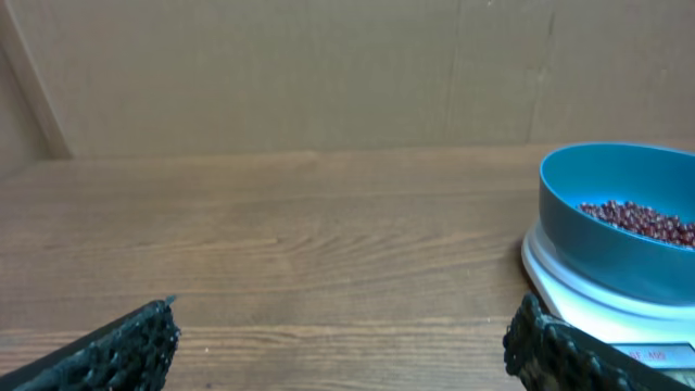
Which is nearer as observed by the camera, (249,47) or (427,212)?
(427,212)

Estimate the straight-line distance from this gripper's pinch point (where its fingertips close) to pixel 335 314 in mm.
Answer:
217

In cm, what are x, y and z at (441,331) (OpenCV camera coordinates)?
(7.4, 10.8, 28.2)

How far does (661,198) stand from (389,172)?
12.13 inches

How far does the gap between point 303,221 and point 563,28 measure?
48.0 centimetres

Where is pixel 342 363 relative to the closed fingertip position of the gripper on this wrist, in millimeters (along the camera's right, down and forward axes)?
(-4, 90, 166)

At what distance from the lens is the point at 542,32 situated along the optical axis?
526 mm

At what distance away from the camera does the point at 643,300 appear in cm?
25.7

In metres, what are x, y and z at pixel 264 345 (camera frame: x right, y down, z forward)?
(-0.067, 0.118, 0.277)

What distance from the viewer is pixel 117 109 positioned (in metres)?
0.577

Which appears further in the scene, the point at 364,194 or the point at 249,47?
the point at 249,47

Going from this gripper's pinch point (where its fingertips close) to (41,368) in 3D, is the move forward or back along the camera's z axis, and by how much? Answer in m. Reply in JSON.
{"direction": "back", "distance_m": 0.035}

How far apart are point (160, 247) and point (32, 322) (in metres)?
0.121

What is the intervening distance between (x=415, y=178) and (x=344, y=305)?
249 millimetres

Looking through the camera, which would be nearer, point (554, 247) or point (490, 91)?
point (554, 247)

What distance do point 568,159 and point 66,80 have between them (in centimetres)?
71.0

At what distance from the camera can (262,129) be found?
59.8 centimetres

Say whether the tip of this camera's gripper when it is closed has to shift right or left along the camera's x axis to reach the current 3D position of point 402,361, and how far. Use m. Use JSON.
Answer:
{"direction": "right", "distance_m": 0.040}

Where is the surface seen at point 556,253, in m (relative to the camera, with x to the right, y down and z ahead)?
(0.176, 0.048, 0.297)

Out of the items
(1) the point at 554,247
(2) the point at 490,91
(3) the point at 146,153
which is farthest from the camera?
(3) the point at 146,153

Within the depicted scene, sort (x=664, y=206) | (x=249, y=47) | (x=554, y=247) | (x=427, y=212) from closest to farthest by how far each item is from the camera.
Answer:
(x=554, y=247)
(x=664, y=206)
(x=427, y=212)
(x=249, y=47)

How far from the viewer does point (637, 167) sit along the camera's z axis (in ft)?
1.094

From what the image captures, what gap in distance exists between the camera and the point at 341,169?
0.538 meters

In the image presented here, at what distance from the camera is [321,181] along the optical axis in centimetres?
50.6

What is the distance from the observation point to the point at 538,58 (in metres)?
0.544

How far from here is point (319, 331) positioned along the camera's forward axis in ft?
0.939

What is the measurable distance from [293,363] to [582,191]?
320mm
